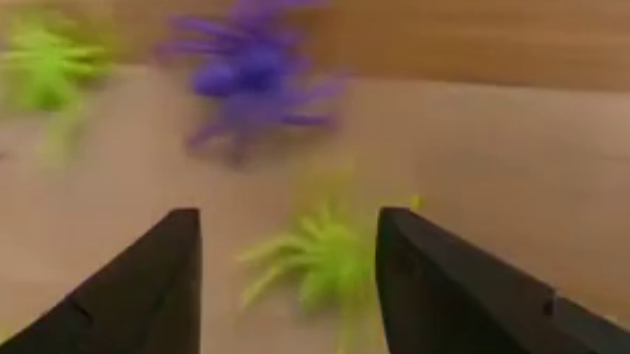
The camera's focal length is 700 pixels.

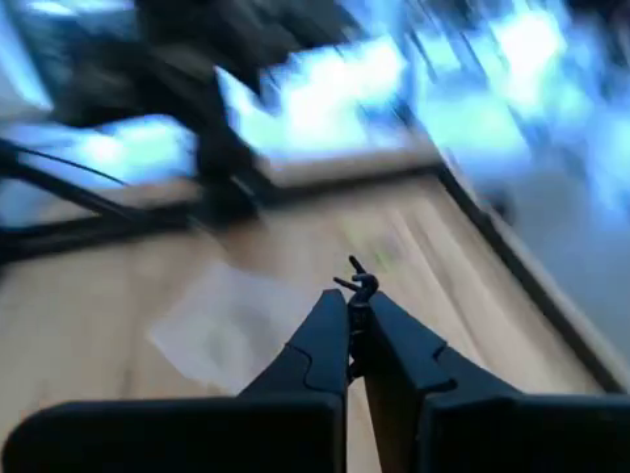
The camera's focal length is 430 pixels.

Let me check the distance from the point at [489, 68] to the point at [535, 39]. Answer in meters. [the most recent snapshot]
About 0.401 m.
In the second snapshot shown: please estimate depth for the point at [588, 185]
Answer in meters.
It's 2.150 m away.
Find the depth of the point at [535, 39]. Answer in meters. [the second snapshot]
Somewhere near 3.290 m.
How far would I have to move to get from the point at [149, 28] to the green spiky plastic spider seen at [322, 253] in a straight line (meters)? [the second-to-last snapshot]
Approximately 0.050 m.
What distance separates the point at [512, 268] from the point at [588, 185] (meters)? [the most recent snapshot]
They're about 1.960 m apart.
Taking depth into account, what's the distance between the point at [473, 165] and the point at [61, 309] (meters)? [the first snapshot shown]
0.072 m or so.
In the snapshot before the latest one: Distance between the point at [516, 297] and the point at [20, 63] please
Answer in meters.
Close to 0.095 m.
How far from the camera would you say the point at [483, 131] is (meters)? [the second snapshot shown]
It's roughly 2.645 m from the lens.
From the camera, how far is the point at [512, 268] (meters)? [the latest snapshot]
I'd estimate 0.579 m.
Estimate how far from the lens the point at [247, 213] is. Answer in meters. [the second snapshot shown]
Depth: 0.713 m.
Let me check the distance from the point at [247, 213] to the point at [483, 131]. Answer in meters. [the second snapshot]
2.342 m or so.
